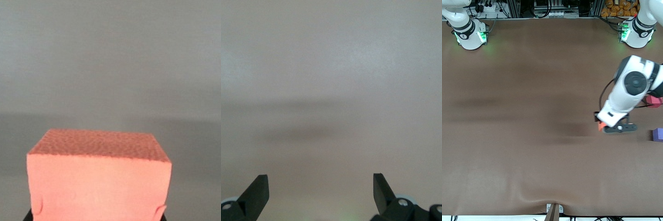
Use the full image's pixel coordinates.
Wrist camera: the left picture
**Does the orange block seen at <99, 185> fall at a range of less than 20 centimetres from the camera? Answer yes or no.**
yes

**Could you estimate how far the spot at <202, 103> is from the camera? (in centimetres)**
33.0 centimetres

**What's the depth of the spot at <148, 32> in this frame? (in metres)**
0.322 metres

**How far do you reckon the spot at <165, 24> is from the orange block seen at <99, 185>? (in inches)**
9.7 inches

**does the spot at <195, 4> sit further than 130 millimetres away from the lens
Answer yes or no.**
yes

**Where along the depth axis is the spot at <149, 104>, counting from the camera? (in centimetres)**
33.2 centimetres

